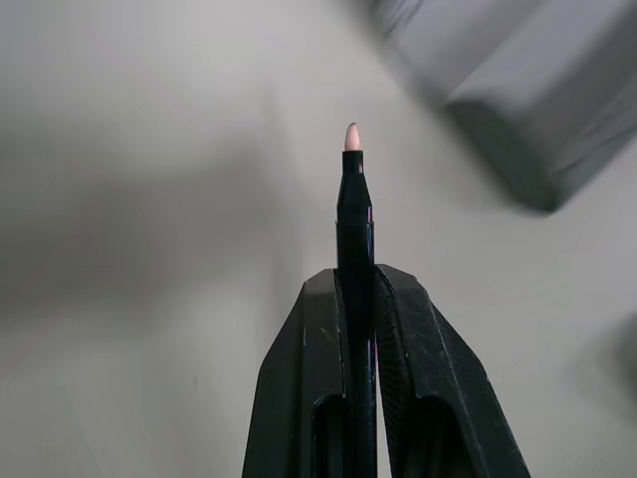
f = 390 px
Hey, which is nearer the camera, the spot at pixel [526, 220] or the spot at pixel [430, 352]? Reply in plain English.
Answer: Of the spot at pixel [526, 220] and the spot at pixel [430, 352], the camera is closer to the spot at pixel [430, 352].
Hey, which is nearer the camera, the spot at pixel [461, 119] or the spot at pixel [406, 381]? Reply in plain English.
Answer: Of the spot at pixel [461, 119] and the spot at pixel [406, 381], the camera is closer to the spot at pixel [406, 381].
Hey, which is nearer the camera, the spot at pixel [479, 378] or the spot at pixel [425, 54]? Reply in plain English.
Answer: Of the spot at pixel [479, 378] and the spot at pixel [425, 54], the camera is closer to the spot at pixel [479, 378].
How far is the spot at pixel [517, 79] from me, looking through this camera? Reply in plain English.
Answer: The spot at pixel [517, 79] appears at a camera distance of 16.2 cm.
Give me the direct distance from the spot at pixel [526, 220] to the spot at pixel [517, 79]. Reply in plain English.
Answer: The direct distance between the spot at pixel [526, 220] and the spot at pixel [517, 79] works out to 5.9 cm.
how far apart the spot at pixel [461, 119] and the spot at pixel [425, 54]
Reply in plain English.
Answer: Taking depth into account, the spot at pixel [461, 119] and the spot at pixel [425, 54] are 3.0 cm apart.
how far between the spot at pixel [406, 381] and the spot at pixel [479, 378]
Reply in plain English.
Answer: Taking depth into account, the spot at pixel [406, 381] and the spot at pixel [479, 378] are 1.2 cm apart.
